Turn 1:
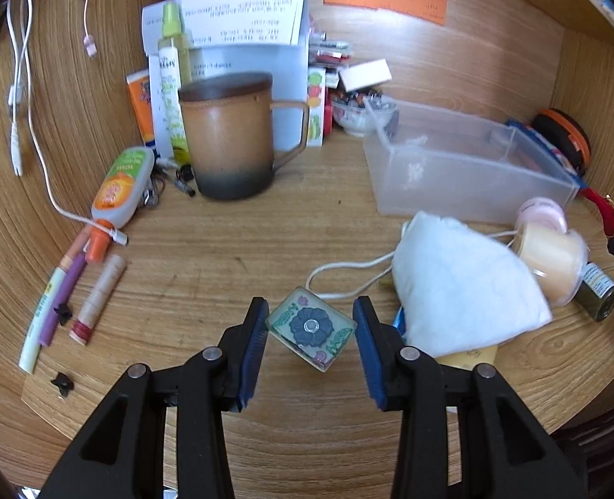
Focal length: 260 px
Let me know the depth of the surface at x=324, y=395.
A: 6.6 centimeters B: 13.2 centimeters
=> B
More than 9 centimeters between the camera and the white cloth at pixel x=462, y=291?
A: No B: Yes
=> B
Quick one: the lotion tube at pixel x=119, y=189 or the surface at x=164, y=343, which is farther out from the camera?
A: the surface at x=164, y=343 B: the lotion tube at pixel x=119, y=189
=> B
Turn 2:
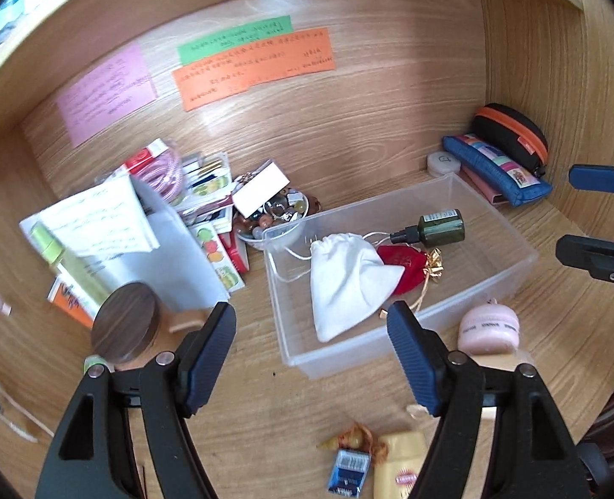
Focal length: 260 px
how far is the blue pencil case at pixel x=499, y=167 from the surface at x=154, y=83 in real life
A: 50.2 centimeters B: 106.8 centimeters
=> A
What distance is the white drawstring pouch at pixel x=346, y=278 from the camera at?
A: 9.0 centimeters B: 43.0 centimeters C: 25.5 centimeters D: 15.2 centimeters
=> C
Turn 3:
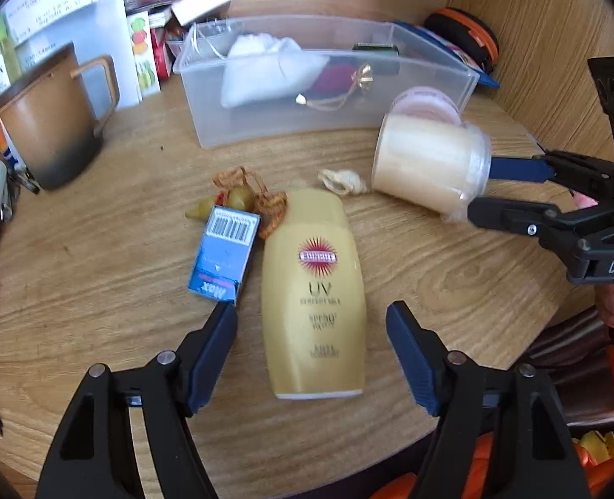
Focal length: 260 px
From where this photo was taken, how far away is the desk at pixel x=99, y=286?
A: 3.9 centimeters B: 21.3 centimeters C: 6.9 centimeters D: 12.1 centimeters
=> D
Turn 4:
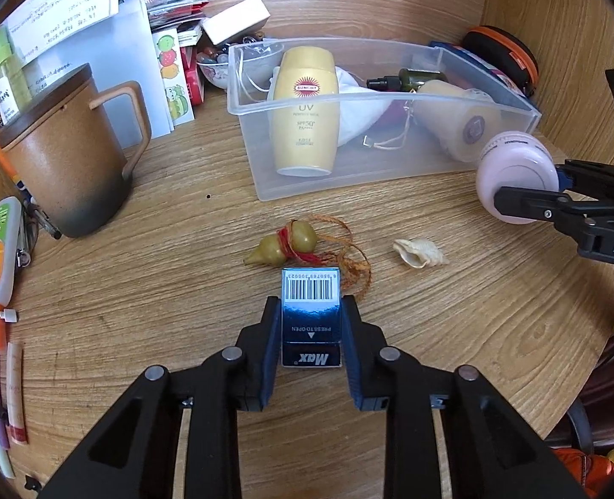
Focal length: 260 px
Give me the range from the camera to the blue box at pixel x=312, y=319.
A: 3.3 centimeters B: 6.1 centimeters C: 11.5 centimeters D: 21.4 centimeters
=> C
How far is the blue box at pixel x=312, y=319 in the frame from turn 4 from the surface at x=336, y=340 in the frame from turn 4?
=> 1.5 centimeters
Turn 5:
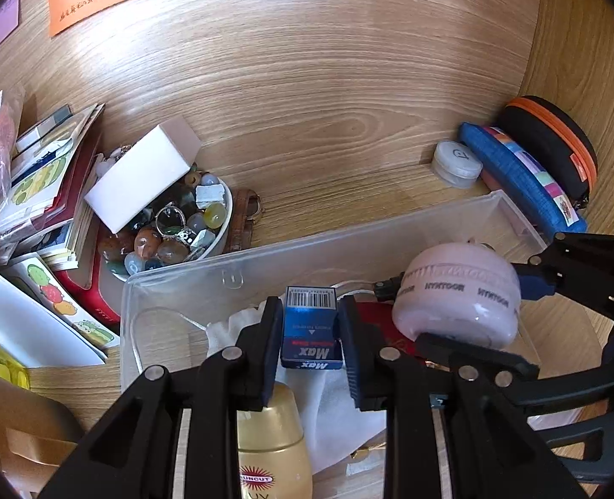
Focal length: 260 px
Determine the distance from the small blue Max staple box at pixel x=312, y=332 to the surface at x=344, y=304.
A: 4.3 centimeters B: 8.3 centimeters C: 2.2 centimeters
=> C
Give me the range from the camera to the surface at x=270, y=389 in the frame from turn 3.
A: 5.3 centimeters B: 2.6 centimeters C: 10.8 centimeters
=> C
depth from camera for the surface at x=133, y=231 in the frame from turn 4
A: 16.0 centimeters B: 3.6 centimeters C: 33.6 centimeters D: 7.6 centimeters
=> A
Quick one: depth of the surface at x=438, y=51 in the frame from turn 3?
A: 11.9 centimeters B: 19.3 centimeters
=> B
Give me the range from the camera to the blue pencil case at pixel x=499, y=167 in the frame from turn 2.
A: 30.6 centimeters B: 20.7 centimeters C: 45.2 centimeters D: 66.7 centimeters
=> A
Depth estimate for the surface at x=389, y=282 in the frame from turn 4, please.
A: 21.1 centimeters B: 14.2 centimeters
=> B
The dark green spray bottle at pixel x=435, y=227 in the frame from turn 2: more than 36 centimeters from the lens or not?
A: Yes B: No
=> B
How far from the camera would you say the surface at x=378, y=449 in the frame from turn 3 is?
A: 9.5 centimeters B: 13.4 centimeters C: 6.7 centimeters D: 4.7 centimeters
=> A
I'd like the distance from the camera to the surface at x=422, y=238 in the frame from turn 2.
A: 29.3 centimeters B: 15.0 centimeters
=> A
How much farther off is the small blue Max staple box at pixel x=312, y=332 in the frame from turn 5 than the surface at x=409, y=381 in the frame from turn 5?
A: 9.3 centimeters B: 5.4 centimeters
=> B
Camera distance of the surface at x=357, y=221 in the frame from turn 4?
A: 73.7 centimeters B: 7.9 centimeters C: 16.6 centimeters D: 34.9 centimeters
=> C
